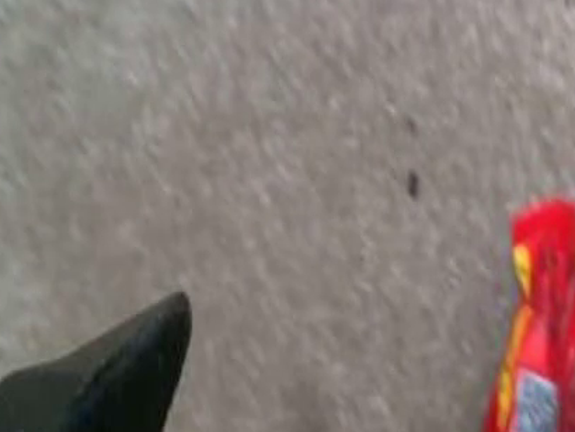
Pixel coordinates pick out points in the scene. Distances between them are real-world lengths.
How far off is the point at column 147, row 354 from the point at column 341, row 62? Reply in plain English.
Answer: Just about 4.3in.
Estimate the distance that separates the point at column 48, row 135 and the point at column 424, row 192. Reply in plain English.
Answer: Somewhere around 4.2in.
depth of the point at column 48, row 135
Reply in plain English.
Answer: Approximately 8.3in.
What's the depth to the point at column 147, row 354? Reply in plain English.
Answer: Roughly 4.4in from the viewpoint.
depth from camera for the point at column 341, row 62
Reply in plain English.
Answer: I'd estimate 7.9in.
